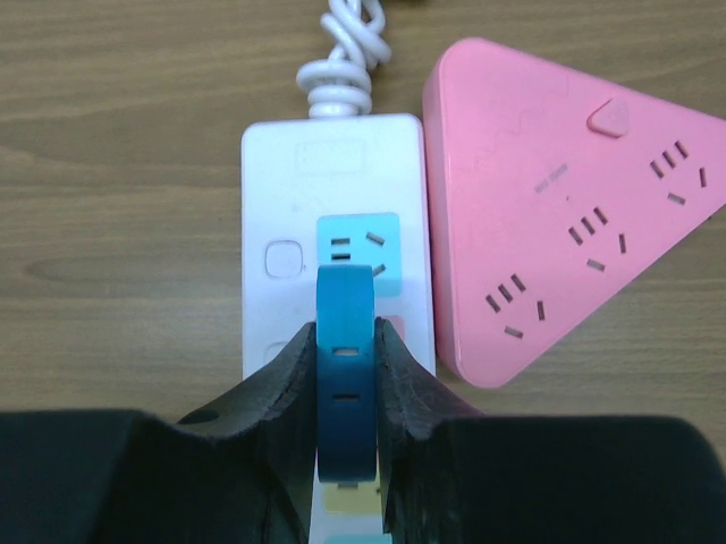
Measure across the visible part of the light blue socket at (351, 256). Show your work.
True size ≈ 3.3 cm
Edge pixels: (318, 259), (400, 254)
Size in pixels = √((400 - 318)² + (259 - 254)²) = 82 px
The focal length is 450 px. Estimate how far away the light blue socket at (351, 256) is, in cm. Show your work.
Distance from the camera = focal length × true size / size in pixels = 450 × 3.3 / 82 = 18.1 cm
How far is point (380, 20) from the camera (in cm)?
20.9
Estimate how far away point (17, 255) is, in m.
0.221
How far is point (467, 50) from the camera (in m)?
0.169
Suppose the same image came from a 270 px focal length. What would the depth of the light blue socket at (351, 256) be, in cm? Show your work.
Distance from the camera = focal length × true size / size in pixels = 270 × 3.3 / 82 = 10.9 cm
